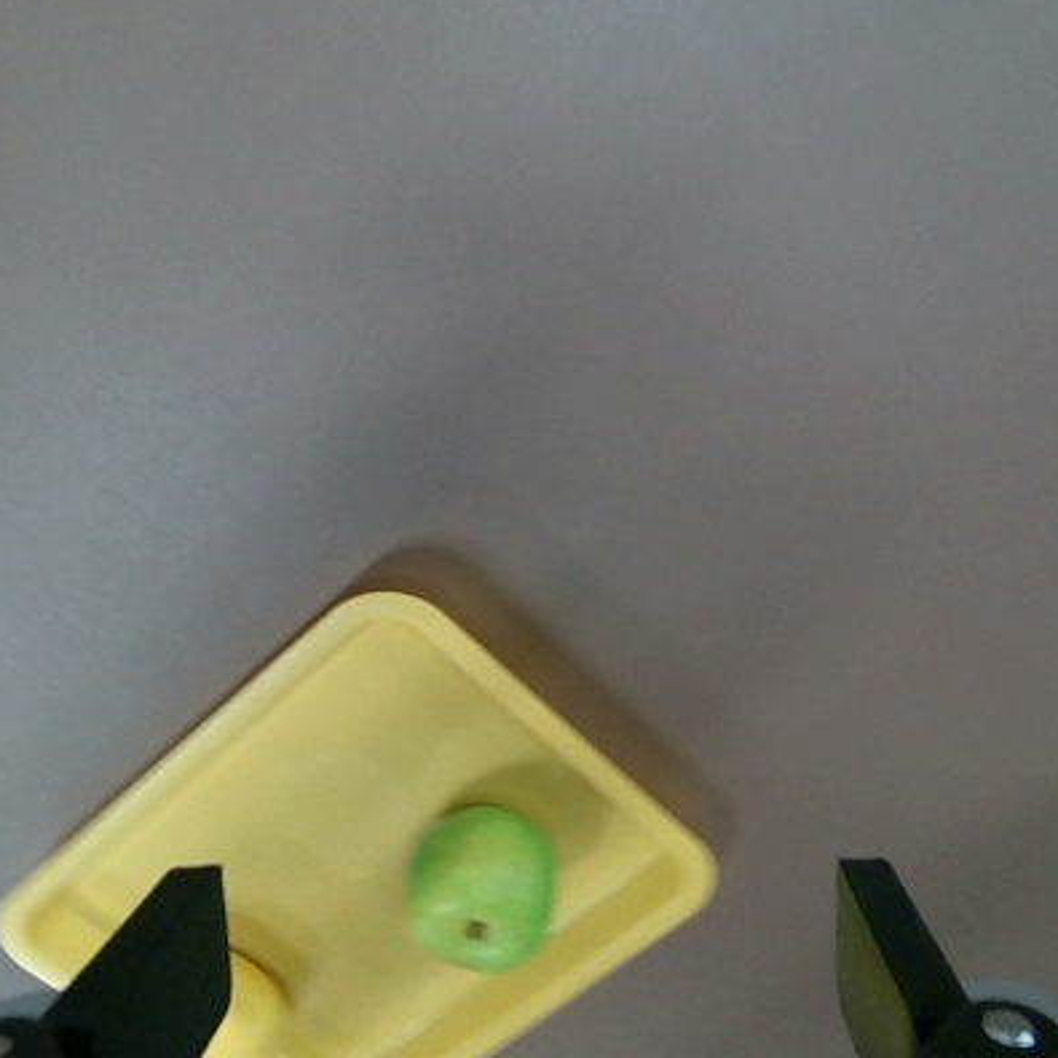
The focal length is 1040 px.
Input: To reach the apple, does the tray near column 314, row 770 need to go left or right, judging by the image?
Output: right
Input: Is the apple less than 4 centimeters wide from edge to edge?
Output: no
